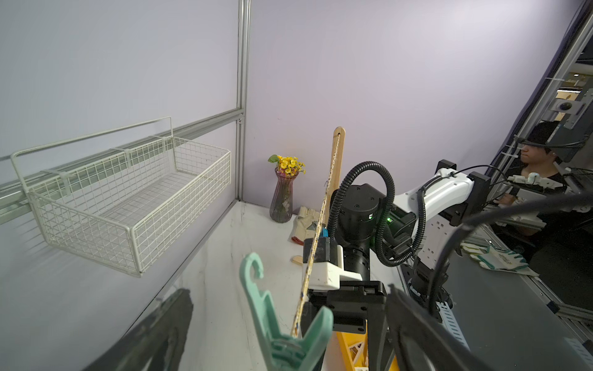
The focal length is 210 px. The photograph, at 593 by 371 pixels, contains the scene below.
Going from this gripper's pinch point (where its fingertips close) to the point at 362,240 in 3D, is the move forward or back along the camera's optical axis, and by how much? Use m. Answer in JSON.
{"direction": "forward", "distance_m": 0.207}

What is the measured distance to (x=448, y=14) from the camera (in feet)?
2.105

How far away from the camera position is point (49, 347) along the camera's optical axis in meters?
0.337

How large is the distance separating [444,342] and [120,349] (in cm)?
10.0

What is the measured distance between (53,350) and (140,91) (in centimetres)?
44.2

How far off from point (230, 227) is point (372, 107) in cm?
69.9

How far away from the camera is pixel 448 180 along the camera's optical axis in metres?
0.407

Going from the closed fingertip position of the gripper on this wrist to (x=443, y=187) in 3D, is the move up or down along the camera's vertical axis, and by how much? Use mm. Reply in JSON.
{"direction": "up", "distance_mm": 41}

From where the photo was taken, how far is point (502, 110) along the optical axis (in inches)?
28.18

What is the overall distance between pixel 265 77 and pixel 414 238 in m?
0.723

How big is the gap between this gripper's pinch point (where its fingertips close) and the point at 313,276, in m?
0.125

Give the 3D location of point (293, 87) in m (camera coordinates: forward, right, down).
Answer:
(0.796, 0.007, -0.340)

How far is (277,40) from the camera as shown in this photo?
741mm

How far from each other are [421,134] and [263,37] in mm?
678

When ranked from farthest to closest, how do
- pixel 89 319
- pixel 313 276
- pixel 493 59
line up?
pixel 493 59
pixel 89 319
pixel 313 276

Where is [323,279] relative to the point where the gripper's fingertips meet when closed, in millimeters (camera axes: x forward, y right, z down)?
(110, 31, 39)

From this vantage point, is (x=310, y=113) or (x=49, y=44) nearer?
(x=49, y=44)

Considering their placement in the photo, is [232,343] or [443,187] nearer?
[443,187]

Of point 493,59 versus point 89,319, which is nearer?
point 89,319

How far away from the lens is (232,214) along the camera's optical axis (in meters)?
0.901

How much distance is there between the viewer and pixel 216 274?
646 mm

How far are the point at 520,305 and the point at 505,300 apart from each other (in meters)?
0.043

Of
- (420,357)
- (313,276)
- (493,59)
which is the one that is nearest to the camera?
(420,357)

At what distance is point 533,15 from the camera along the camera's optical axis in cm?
61.3

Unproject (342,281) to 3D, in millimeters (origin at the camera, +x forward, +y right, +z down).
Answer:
(260, 63, 115)

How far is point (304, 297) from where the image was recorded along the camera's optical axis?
21.3 centimetres

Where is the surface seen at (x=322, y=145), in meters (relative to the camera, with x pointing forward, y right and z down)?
(0.868, 0.127, -0.145)
